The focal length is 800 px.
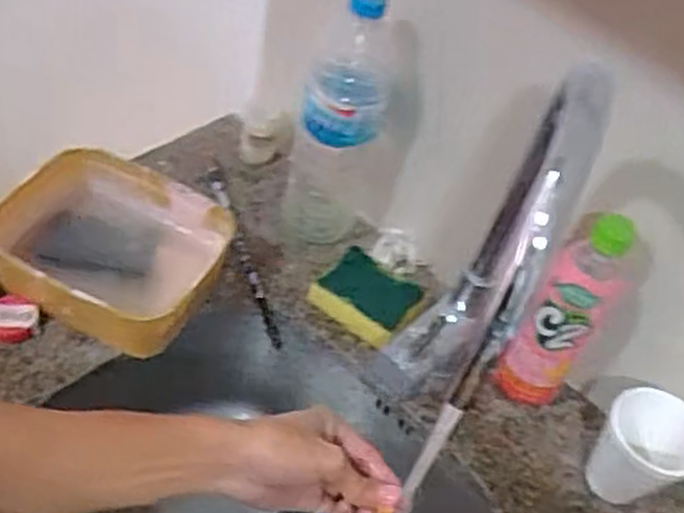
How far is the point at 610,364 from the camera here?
73.3cm

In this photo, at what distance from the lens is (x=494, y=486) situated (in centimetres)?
68.4

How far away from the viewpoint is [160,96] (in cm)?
116.6

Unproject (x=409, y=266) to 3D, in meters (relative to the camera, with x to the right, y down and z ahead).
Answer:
(0.069, 0.010, 0.825)

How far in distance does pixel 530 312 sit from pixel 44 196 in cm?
47.7

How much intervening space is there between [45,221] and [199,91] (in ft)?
1.361

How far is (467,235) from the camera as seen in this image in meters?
0.792

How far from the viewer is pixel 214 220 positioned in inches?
30.28

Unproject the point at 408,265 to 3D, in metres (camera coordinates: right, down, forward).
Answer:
(0.067, 0.009, 0.824)

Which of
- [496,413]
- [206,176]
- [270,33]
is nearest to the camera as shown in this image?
[496,413]

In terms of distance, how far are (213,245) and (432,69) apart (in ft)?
0.865

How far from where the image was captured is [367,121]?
72.3cm

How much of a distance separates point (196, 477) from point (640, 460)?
35.1cm

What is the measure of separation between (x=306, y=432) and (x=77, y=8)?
827mm

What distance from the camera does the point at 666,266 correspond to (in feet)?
2.198

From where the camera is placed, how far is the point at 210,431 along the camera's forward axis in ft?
1.668

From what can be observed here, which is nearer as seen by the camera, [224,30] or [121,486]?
[121,486]

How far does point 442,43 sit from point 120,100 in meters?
0.655

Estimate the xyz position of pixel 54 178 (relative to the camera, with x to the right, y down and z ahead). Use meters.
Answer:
(-0.284, -0.077, 0.783)

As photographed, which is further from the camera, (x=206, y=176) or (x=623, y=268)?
(x=206, y=176)

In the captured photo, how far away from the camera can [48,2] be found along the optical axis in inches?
44.93

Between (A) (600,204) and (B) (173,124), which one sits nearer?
(A) (600,204)

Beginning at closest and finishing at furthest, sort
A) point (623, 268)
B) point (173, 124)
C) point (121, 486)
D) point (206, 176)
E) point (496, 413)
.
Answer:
1. point (121, 486)
2. point (623, 268)
3. point (496, 413)
4. point (206, 176)
5. point (173, 124)
